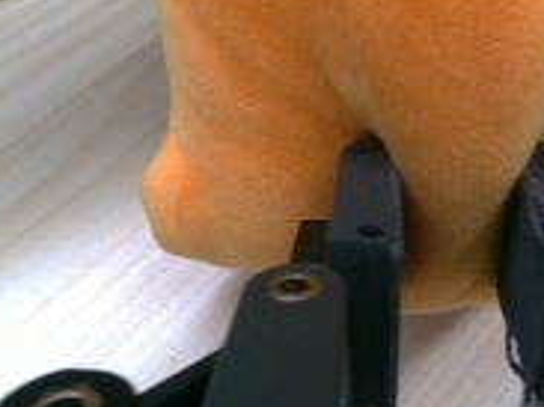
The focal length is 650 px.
Ranking the point at (138,93) and the point at (402,129) by distance from the camera, which comes out farther? Answer: The point at (138,93).
How far is the point at (170,357) from the point at (138,93)? Answer: ~7.6 centimetres.
Say how far the point at (310,319) is from the point at (164,402). Answer: ~1.6 centimetres.
Which one's nearer, the point at (310,28) or the point at (310,319)? Answer: The point at (310,319).
From the viewpoint of this shot, is the point at (170,357) under 23 centimetres away? Answer: Yep.
What depth would a depth sensor at the camera report for the point at (164,402)? Answer: ~6.8 centimetres.
Depth estimate for the point at (135,256), please. Answer: ~16.5 centimetres.
